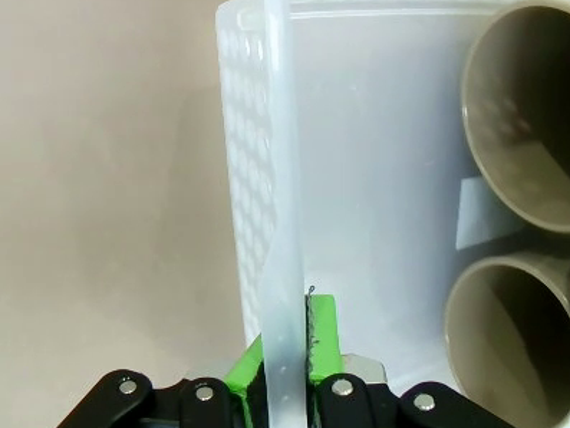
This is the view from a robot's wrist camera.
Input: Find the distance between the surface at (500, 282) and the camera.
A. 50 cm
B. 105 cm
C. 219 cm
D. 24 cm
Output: D
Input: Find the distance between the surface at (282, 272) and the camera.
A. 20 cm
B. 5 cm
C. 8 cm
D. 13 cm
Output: D
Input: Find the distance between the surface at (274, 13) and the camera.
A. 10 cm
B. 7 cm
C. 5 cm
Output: A
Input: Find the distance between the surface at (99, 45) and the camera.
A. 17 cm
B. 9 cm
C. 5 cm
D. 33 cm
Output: A
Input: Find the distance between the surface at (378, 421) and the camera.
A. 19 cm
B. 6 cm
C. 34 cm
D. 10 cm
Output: D
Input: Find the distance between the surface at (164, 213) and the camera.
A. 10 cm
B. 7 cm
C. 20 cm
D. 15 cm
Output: C
